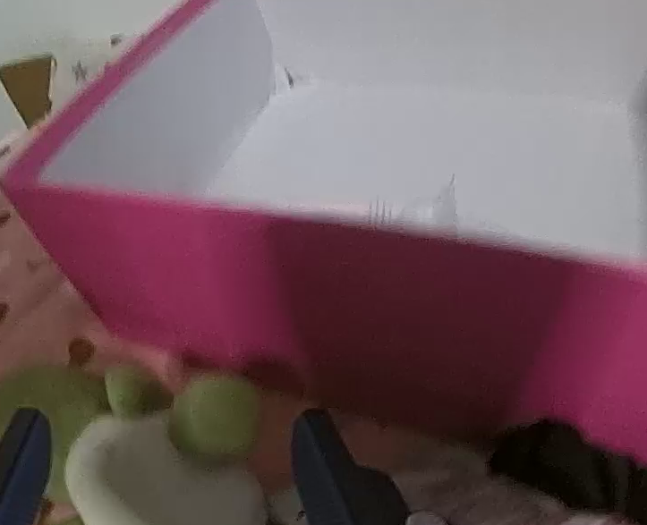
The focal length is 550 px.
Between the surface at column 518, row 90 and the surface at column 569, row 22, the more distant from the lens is the surface at column 518, row 90.
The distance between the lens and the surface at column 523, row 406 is 162 mm.
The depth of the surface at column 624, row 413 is 143 mm.
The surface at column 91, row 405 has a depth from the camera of 174 mm.
